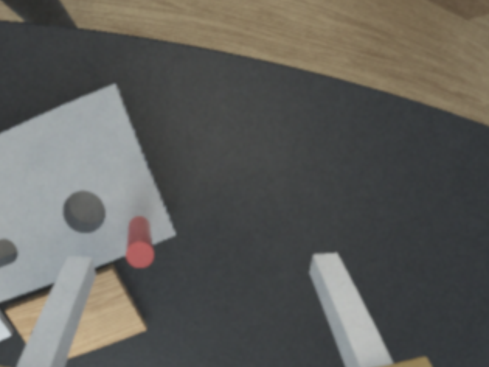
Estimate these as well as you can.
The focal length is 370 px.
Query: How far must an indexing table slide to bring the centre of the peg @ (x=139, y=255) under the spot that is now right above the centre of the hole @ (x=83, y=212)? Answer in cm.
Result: 3.6
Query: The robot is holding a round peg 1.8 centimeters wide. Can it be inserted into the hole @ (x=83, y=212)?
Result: Yep
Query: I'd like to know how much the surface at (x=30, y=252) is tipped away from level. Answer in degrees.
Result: 0
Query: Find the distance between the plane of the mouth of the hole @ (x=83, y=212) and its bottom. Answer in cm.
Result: 2.3
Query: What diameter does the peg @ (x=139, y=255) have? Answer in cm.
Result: 1.4
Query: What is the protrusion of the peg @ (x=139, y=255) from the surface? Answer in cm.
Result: 5.0
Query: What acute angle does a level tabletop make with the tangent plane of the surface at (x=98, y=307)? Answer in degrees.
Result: 0
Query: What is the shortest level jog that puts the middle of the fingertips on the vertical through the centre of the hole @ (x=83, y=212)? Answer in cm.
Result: 6.0
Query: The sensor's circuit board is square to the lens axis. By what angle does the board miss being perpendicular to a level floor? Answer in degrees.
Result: 71
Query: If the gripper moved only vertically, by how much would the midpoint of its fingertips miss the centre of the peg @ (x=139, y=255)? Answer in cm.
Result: 2.6
